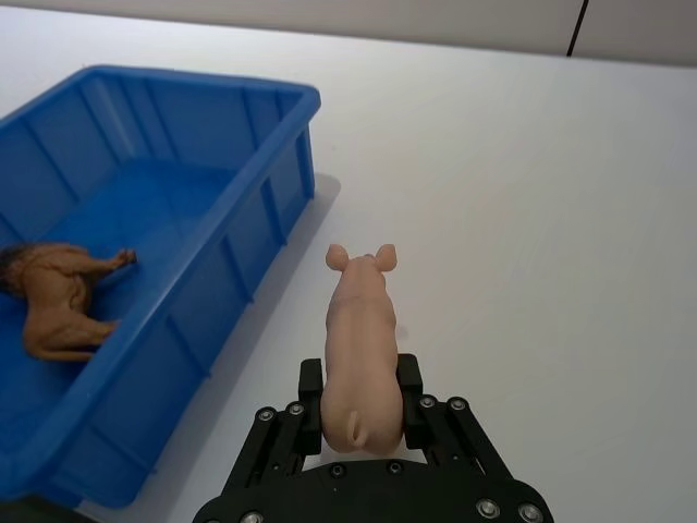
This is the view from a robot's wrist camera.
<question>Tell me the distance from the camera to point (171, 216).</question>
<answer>approximately 29.2 cm</answer>
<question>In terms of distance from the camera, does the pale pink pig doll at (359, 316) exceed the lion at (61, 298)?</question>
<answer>no</answer>
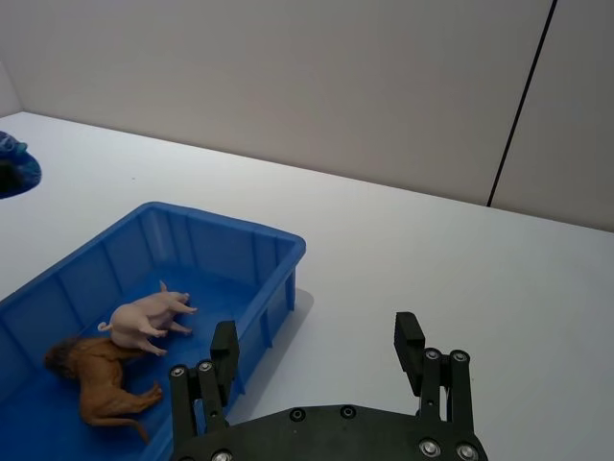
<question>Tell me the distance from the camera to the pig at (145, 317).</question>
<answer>approximately 28.2 cm</answer>
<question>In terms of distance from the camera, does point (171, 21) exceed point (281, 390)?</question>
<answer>yes</answer>
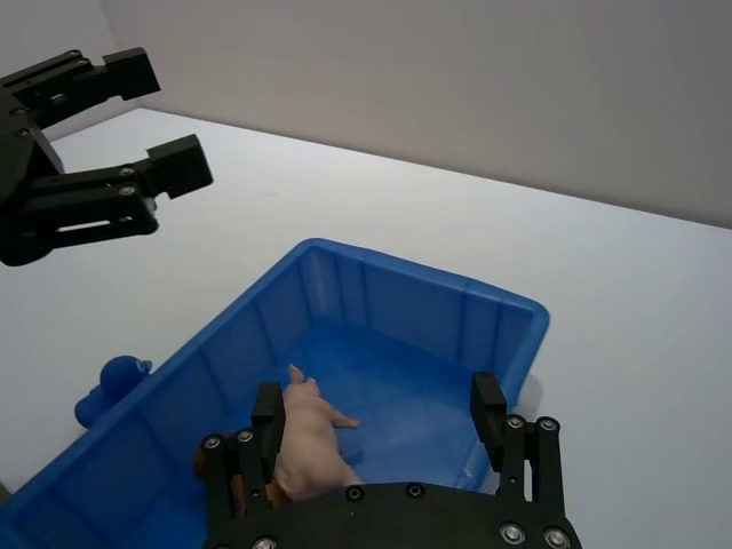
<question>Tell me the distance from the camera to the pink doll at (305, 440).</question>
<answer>approximately 22.3 cm</answer>
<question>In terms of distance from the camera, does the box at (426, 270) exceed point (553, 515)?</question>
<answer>yes</answer>
